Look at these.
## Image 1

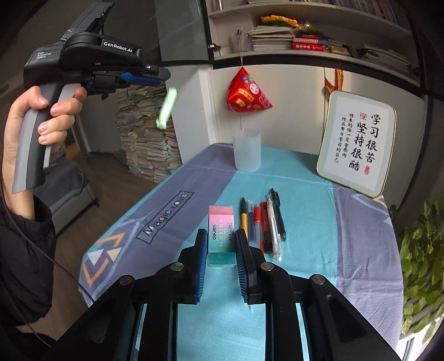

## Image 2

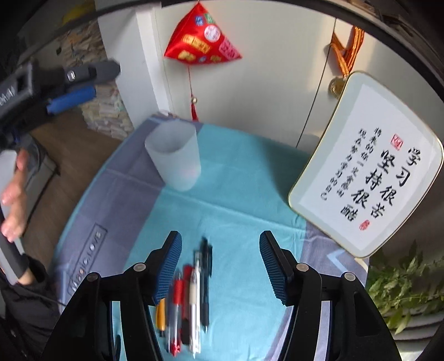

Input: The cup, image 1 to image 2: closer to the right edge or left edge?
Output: left edge
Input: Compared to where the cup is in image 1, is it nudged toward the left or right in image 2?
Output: left
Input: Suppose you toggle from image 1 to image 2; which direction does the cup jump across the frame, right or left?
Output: left
